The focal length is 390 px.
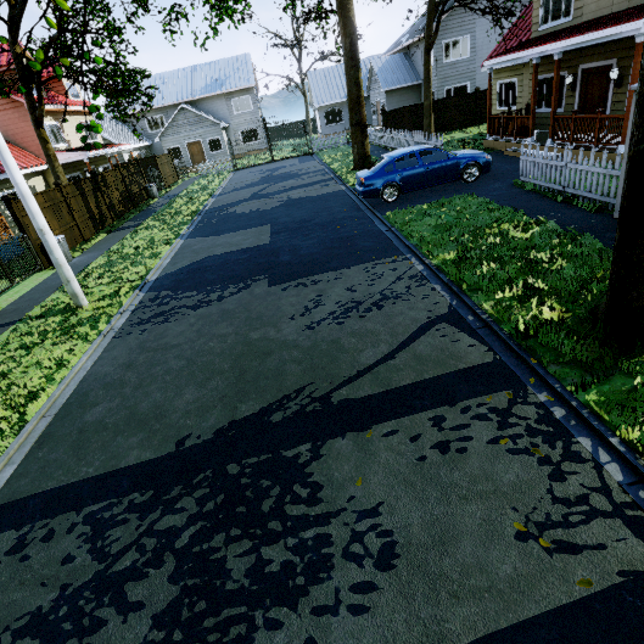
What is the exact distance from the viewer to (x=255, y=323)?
289 inches

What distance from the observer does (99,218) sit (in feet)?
59.2

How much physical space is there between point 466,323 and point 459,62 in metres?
31.0

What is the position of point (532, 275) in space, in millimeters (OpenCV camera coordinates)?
(3656, -820, 6940)

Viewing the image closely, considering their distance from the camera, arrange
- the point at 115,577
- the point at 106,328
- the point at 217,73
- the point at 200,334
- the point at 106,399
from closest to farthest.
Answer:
the point at 115,577 → the point at 106,399 → the point at 200,334 → the point at 106,328 → the point at 217,73

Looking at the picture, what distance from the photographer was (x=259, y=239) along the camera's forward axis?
12399 millimetres

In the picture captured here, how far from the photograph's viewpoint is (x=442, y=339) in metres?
5.87

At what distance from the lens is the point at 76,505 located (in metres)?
4.28

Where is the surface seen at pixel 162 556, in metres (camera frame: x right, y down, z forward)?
(-1.48, 2.16, 3.60)

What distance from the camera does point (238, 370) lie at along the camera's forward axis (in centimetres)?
605

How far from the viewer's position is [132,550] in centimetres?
370

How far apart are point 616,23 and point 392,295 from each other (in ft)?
33.2

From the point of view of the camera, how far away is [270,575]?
10.8 ft

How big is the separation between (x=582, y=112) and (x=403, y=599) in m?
17.7

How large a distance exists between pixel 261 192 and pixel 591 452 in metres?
19.1

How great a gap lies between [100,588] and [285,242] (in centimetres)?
943

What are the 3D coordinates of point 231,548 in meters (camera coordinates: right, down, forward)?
(-0.82, 2.05, 3.56)

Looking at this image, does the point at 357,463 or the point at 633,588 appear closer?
the point at 633,588

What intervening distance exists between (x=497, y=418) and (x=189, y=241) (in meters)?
12.4

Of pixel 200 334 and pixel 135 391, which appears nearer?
pixel 135 391

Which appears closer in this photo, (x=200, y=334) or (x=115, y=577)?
(x=115, y=577)

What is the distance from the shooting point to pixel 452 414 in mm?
4534

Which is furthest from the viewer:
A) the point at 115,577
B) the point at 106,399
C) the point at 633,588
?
the point at 106,399
